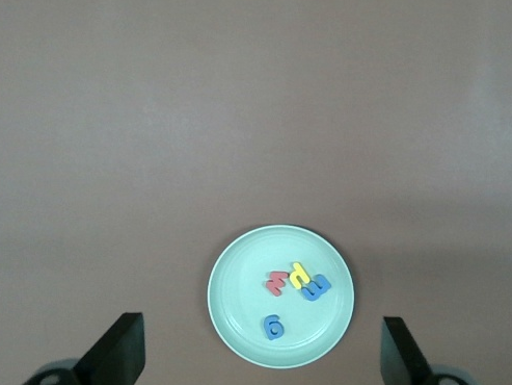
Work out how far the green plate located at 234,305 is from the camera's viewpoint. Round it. 0.58 m
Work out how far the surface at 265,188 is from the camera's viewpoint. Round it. 0.57 m
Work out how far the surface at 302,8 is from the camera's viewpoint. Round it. 0.54 m
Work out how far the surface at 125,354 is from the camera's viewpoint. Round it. 0.14 m
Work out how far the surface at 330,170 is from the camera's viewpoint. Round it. 0.56 m
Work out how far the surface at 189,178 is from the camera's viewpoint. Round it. 0.57 m
